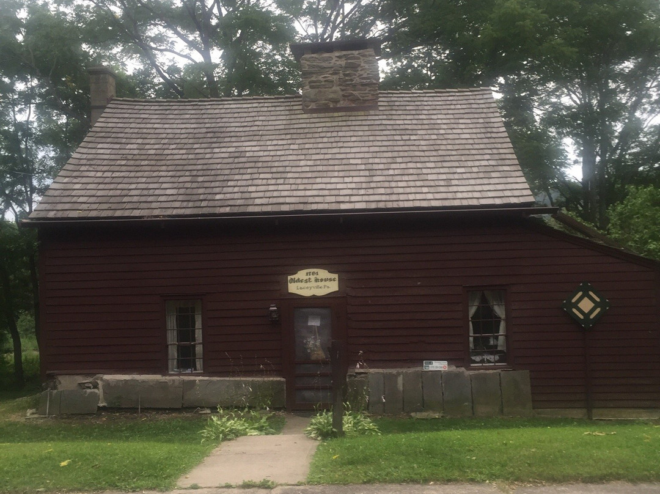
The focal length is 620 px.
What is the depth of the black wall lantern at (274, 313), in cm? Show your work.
Endpoints: (272, 304), (274, 322)
Physical size ≈ 34.7 cm
Size in pixels = √((274 − 272)² + (322 − 304)²) = 18 px
Distance = focal length × physical size ÷ size in pixels = 620 × 34.7 ÷ 18 = 1195.2 cm
